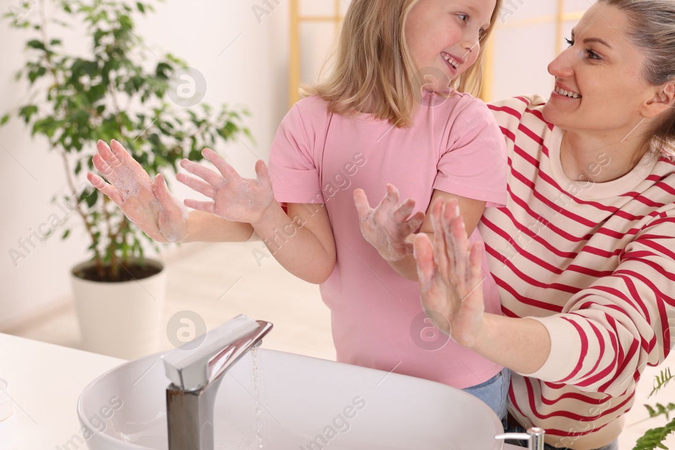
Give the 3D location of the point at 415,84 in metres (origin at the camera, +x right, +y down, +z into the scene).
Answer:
(0.11, -0.20, 1.26)

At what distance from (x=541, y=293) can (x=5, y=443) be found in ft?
2.51

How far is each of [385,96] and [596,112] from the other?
0.30 metres

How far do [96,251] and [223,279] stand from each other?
2.97 ft

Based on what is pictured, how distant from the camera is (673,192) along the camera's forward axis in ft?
4.05

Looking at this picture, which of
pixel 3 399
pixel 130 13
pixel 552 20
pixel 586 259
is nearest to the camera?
pixel 3 399

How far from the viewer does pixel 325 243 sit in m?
1.28

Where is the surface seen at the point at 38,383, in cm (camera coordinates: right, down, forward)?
(-43, 23, 124)

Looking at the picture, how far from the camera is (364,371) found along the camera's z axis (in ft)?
3.60

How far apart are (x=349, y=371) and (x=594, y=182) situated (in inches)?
18.9

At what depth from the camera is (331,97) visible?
129 cm

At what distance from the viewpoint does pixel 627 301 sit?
1.10 meters

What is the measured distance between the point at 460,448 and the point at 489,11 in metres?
0.63

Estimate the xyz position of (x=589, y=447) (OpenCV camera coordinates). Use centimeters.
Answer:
(38, 34, 134)

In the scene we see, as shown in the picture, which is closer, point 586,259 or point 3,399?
point 3,399

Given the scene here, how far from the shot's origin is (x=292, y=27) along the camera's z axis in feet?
14.1

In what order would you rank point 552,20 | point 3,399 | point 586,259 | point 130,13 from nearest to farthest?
point 3,399 → point 586,259 → point 130,13 → point 552,20

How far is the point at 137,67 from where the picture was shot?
2.82 meters

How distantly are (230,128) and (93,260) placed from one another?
673 millimetres

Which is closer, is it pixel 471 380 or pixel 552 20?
pixel 471 380

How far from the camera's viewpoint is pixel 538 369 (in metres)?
1.03

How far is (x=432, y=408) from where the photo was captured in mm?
1062
